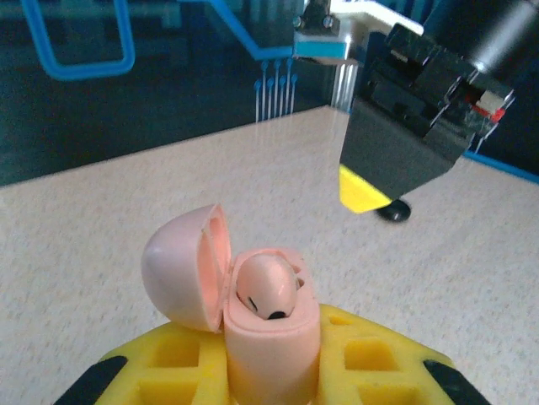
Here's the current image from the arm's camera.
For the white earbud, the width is 1.3 cm.
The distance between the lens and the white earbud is 6.4 cm.
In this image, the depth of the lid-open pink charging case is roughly 5.9 cm.
